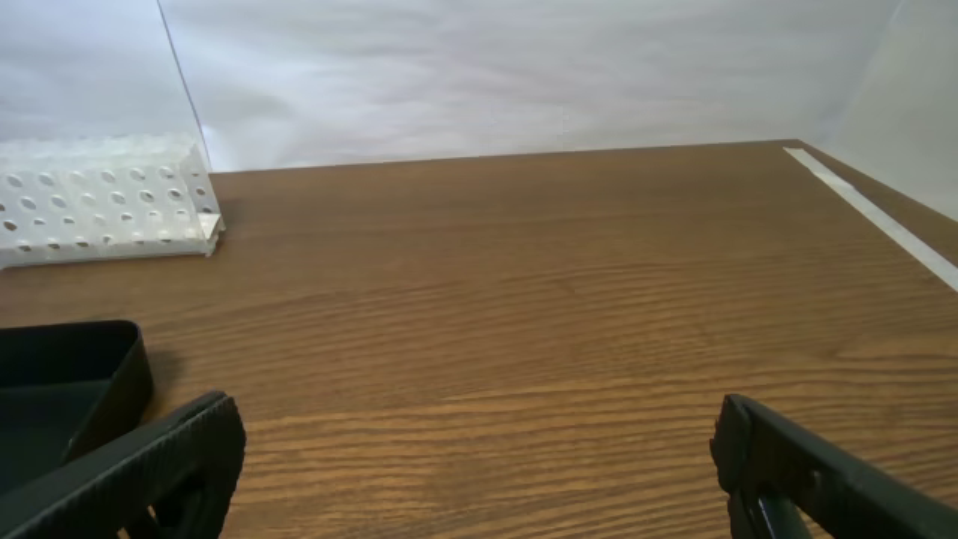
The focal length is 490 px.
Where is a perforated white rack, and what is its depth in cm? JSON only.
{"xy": [105, 196], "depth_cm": 39.8}
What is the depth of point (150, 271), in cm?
41.9
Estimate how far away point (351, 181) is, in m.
0.564
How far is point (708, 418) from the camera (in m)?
0.296
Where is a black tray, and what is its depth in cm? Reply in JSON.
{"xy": [75, 369], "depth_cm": 31.2}
